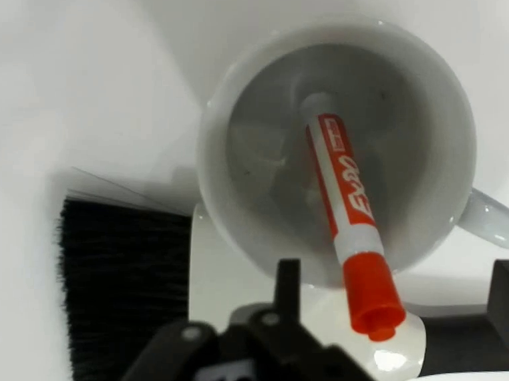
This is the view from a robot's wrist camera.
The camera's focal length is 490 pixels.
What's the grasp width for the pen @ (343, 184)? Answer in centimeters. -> 1.7 centimeters
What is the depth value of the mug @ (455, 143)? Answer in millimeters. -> The camera is 176 millimeters from the mug @ (455, 143).
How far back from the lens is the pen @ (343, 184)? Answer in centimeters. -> 19.3 centimeters from the camera.
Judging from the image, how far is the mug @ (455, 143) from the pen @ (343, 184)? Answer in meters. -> Close to 0.044 meters.
